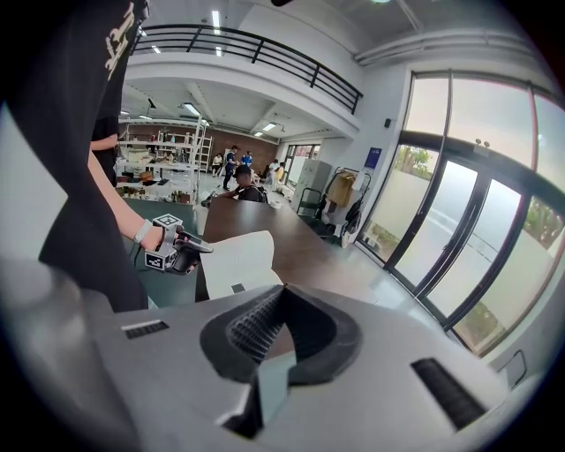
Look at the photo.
**Question:** need distance point [178, 268] to point [366, 239]
Use metres.
**Answer:** approximately 3.34 metres

**Question:** what's the real distance point [348, 103] to point [340, 232]
Use metres.
**Answer:** approximately 3.27 metres

**Question:** I need to know which is nearer the camera, point [231, 218] or point [366, 239].
**Answer:** point [231, 218]

